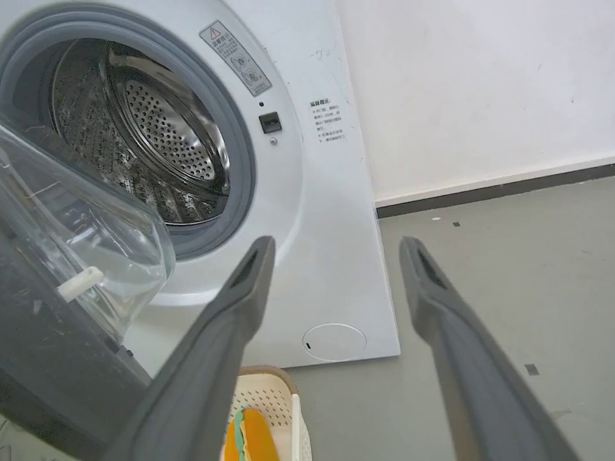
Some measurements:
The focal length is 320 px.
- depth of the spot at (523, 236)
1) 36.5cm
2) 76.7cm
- 2
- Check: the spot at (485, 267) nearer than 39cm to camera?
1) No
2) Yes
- 1
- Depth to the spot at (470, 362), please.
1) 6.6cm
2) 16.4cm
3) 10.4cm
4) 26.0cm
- 1
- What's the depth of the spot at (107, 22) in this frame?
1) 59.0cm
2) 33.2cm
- 2
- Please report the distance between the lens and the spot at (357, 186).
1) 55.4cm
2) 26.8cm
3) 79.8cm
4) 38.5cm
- 4
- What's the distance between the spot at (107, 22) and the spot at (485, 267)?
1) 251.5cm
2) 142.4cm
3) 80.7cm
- 3
